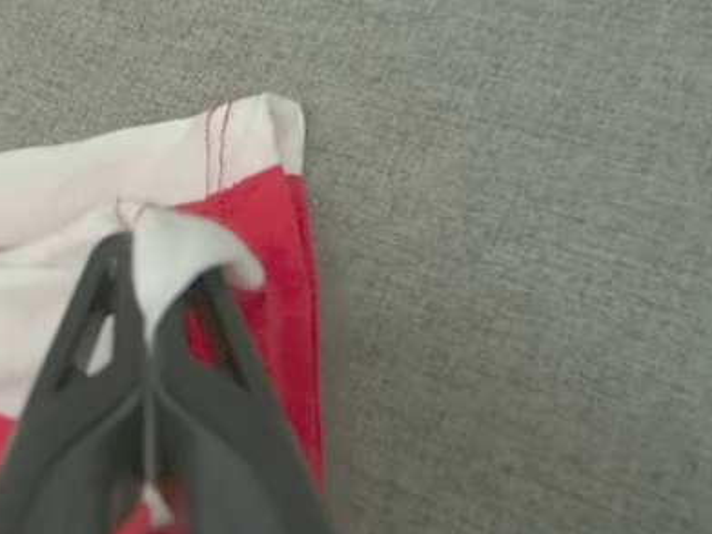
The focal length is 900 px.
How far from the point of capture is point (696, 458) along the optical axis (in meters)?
0.164

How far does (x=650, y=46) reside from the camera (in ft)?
0.606

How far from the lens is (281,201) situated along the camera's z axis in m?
0.174

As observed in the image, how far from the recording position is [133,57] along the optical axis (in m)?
0.199

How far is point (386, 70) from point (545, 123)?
0.032m

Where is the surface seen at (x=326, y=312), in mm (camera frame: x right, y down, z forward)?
(-6, 9, 177)

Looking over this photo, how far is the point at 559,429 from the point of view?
0.167 metres

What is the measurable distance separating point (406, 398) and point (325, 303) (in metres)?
0.023

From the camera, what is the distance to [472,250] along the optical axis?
17.7 centimetres

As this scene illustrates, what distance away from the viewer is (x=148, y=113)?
194 mm

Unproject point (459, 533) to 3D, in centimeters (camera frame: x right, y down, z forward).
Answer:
(1.6, 4.4, 16.5)

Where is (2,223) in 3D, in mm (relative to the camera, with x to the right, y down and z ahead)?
(-75, -9, 184)

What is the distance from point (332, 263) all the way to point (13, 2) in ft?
0.349

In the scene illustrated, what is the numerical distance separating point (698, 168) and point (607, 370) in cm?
4.0

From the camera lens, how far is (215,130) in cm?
18.5

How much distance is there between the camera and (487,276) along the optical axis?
0.574ft
